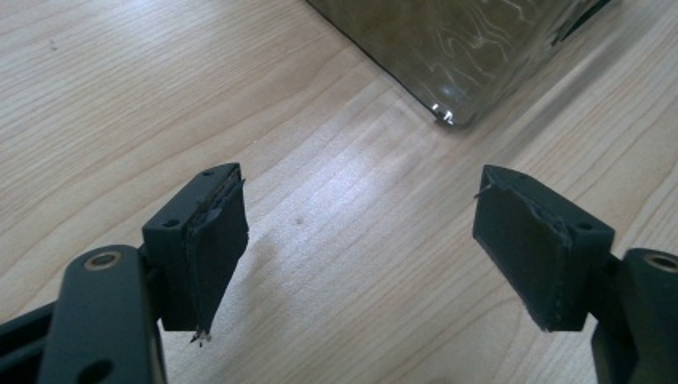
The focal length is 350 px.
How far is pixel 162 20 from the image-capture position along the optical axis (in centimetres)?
16.5

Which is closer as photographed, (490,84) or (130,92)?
(490,84)

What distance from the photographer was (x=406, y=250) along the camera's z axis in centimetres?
13.1

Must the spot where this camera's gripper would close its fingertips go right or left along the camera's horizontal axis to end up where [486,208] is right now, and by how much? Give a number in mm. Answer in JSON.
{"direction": "right", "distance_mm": 39}

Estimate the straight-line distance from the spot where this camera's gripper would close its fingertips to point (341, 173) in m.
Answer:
0.03

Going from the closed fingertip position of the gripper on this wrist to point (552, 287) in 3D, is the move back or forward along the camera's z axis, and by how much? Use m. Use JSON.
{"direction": "back", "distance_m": 0.032}

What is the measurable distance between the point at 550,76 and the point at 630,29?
0.06 meters

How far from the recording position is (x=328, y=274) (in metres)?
0.13

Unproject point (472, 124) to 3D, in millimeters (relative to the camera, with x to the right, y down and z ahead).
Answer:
(59, -30, 153)

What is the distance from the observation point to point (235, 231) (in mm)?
99

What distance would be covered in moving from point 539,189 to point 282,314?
89 millimetres

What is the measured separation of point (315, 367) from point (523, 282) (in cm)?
7.0

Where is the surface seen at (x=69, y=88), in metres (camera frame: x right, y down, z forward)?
(-0.115, -0.044, 0.147)

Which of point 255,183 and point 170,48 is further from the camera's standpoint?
point 170,48

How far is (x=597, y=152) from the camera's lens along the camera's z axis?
0.15m

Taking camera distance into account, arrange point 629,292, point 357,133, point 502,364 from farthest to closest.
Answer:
point 357,133
point 502,364
point 629,292

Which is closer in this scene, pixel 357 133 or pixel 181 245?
pixel 181 245

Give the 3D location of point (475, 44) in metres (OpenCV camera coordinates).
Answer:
(0.047, -0.052, 0.120)

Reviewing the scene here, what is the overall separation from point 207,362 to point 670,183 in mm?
200

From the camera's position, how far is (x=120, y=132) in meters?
0.14

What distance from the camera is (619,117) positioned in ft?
0.53

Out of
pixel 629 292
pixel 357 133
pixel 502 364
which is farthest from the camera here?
pixel 357 133

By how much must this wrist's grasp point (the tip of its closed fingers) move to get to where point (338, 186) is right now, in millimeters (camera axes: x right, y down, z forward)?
(-5, 2, 31)

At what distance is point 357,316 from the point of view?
0.397 feet

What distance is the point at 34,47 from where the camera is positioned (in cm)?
15.4

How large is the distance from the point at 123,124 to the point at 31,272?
63mm

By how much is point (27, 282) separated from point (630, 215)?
0.753 feet
